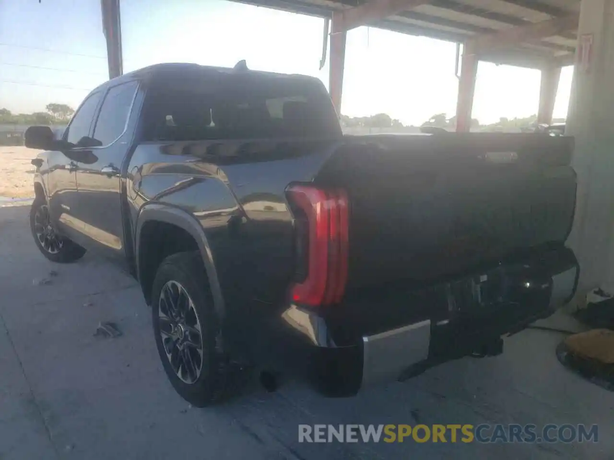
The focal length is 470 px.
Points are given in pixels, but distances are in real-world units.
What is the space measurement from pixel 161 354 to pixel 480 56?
1632 centimetres

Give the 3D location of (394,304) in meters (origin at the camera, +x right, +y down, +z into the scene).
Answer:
(0.33, 0.29, 1.79)

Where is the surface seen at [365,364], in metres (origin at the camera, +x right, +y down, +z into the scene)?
(0.21, 0.48, 1.69)

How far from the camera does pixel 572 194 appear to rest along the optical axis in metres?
2.49

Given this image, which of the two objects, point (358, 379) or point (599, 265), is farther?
point (599, 265)

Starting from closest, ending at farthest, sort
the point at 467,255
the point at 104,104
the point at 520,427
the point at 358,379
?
the point at 358,379 → the point at 467,255 → the point at 520,427 → the point at 104,104

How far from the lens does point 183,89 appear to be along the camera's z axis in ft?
10.9

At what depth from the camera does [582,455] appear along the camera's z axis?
2260 mm

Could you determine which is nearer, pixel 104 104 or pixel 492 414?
pixel 492 414

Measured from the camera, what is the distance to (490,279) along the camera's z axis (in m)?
2.11

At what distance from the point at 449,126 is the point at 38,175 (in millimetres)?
15956

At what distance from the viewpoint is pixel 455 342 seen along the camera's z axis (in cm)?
198

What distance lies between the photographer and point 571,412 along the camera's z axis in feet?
8.43

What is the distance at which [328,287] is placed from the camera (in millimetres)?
1676

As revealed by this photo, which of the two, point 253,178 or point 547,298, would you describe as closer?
point 253,178

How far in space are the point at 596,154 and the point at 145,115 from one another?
3.53 meters

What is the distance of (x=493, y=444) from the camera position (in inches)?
92.0

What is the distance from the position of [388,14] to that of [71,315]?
982 centimetres

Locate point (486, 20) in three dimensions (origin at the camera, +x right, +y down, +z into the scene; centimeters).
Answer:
(517, -603, 1356)

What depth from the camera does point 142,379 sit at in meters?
2.90

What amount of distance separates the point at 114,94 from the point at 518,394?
3547mm

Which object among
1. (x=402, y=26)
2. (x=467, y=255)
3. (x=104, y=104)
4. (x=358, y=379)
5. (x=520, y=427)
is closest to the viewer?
(x=358, y=379)

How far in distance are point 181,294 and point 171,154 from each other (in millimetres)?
753
